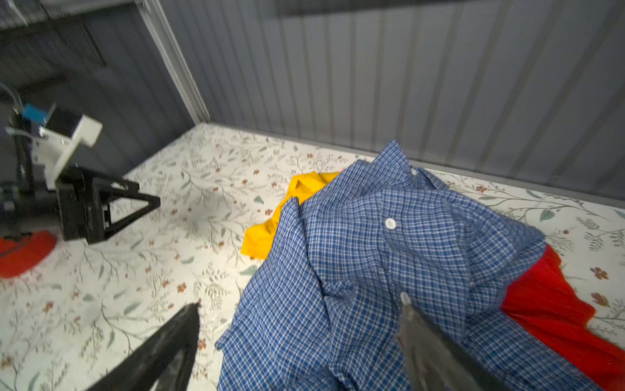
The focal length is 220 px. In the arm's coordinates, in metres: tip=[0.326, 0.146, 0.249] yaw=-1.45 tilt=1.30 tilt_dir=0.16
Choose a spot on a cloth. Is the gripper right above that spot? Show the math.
Cloth: pixel (309, 336)
Spot straight below the gripper: (321, 382)
Error right in the image ~ -0.010 m
Error up in the image ~ 0.034 m
Image right, in the arm's axes = (cos(yaw), sin(yaw)) = (cos(-1.45), sin(-1.45)) = (0.121, -0.993)
Image up, in the arm's axes = (-sin(yaw), cos(yaw)) = (0.993, 0.121)
Move = error right * image right + error up * image up = -0.010 * (0.121, -0.993) + 0.034 * (0.993, 0.121) = (0.033, 0.014) m
Target = tip + move = (0.326, 0.146) + (0.033, 0.014) = (0.359, 0.160) m
Length of the move = sqrt(0.033**2 + 0.014**2) = 0.036 m
Lined up (within 0.02 m)? 0.036 >= 0.02, so no
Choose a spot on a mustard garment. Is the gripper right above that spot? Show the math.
Mustard garment: pixel (307, 183)
Spot straight below the gripper: (321, 382)
Error right in the image ~ -0.007 m
Error up in the image ~ 0.263 m
Image right, in the arm's axes = (cos(yaw), sin(yaw)) = (cos(-1.45), sin(-1.45)) = (0.121, -0.993)
Image up, in the arm's axes = (-sin(yaw), cos(yaw)) = (0.993, 0.121)
Move = error right * image right + error up * image up = -0.007 * (0.121, -0.993) + 0.263 * (0.993, 0.121) = (0.260, 0.039) m
Target = tip + move = (0.326, 0.146) + (0.260, 0.039) = (0.586, 0.185) m
Length of the move = sqrt(0.260**2 + 0.039**2) = 0.263 m
Lined up (within 0.02 m)? 0.263 >= 0.02, so no
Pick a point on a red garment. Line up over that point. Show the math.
Red garment: pixel (543, 304)
Spot straight below the gripper: (321, 382)
Error right in the image ~ 0.272 m
Error up in the image ~ 0.072 m
Image right, in the arm's axes = (cos(yaw), sin(yaw)) = (cos(-1.45), sin(-1.45)) = (0.121, -0.993)
Image up, in the arm's axes = (-sin(yaw), cos(yaw)) = (0.993, 0.121)
Move = error right * image right + error up * image up = 0.272 * (0.121, -0.993) + 0.072 * (0.993, 0.121) = (0.104, -0.261) m
Target = tip + move = (0.326, 0.146) + (0.104, -0.261) = (0.430, -0.115) m
Length of the move = sqrt(0.104**2 + (-0.261)**2) = 0.281 m
Lined up before moving (within 0.02 m)? 0.281 >= 0.02, so no
